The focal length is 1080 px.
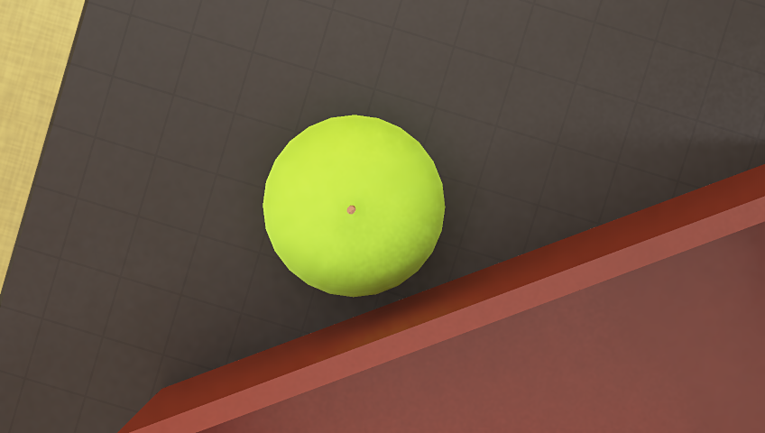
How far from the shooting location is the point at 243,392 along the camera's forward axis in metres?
0.32

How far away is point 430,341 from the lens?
1.056 feet

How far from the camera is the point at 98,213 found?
395mm

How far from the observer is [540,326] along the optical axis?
394 mm

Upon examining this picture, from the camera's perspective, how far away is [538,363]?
1.294 feet

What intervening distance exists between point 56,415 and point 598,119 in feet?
0.74

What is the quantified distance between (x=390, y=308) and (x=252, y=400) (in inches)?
3.06

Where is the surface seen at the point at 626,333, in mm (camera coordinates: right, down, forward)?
(89, 43, 394)

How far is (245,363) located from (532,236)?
0.11 metres

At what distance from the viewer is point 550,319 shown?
1.292 feet

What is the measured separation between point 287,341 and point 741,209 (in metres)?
0.17

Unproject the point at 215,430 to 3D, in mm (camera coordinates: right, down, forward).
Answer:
(-61, 79, 396)

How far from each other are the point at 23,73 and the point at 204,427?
101.5 cm

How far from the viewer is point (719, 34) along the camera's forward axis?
0.39m

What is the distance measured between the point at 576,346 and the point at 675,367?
37 mm

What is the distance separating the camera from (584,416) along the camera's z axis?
39.5cm

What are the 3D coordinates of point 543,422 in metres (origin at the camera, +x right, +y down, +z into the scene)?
(0.059, 0.075, 0.395)

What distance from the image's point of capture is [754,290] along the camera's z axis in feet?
1.29
